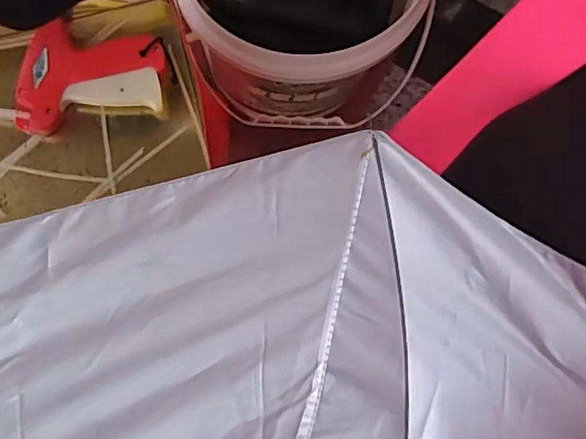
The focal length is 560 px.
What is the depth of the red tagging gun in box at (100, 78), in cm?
49.0
